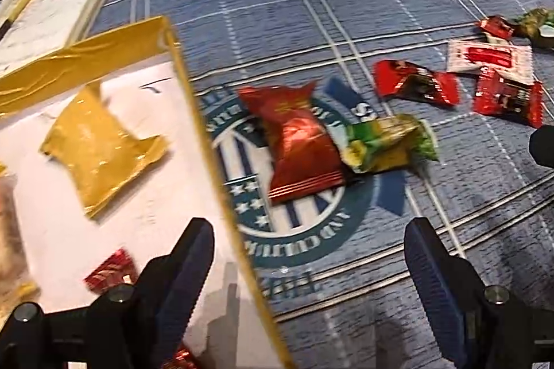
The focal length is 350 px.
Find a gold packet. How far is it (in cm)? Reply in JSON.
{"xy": [102, 149], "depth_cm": 18.2}
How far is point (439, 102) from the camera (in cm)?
24.0
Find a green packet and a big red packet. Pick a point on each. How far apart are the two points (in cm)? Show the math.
Green packet: at (388, 137), depth ≈ 19.1 cm
Big red packet: at (299, 140), depth ≈ 18.9 cm
Difference in the image plane ≈ 4.9 cm
Depth difference = 19.1 - 18.9 = 0.2 cm
Straight-line distance = √(difference in the image plane² + depth difference²) = √(4.9² + 0.2²) = 4.9 cm
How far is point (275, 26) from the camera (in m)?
0.279
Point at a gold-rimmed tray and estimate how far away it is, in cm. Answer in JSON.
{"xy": [192, 101], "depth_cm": 18.5}
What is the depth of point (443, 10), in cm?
30.5
